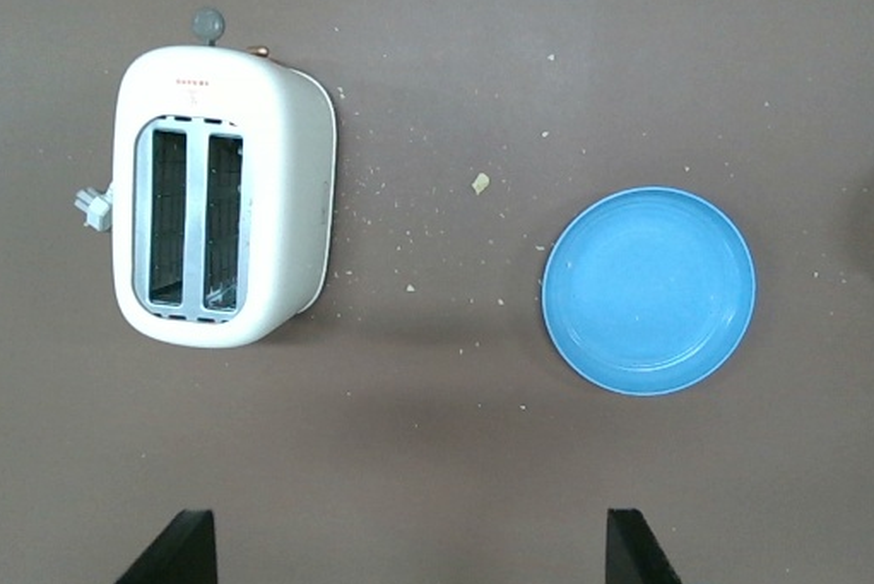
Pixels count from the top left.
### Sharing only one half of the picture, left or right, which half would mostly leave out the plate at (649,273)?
left

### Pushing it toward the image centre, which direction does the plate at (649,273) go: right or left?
left

